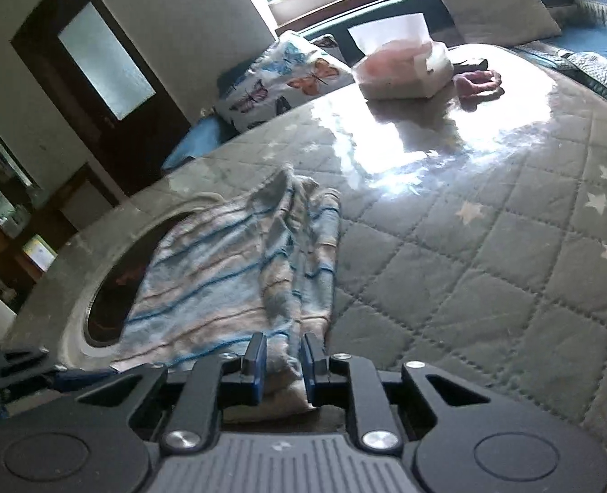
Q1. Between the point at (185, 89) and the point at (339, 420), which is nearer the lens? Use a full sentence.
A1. Of the point at (339, 420) and the point at (185, 89), the shallower in depth is the point at (339, 420).

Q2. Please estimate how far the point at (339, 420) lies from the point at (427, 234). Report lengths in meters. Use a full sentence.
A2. Measured point to point, the point at (339, 420) and the point at (427, 234) are 0.14 metres apart.

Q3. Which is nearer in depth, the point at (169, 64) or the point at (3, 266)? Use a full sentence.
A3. Looking at the point at (169, 64) and the point at (3, 266), what sits nearer the lens is the point at (169, 64).

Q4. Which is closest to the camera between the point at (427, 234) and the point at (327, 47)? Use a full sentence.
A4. Between the point at (427, 234) and the point at (327, 47), the one closer to the camera is the point at (427, 234).

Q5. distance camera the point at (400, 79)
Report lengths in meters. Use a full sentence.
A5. The camera depth at the point at (400, 79) is 0.39 metres.

